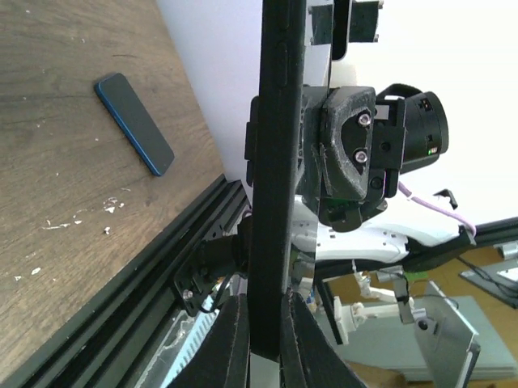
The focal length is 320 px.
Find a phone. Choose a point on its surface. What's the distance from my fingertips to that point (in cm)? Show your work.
Where the fingertips would meet: at (264, 312), depth ≈ 9.5 cm
Phone: at (114, 90), depth ≈ 41.9 cm
Ahead = object depth − fingertip depth = 41.9 − 9.5 = 32.4 cm
Right of the fingertips ≈ -19.7 cm
Down from the fingertips ≈ -17.6 cm
Straight-line distance = √(ahead² + right² + down²) = √(32.4² + (-19.7)² + (-17.6)²) = 41.8 cm
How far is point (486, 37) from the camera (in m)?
0.59
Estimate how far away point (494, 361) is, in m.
2.85
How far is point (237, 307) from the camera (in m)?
0.08
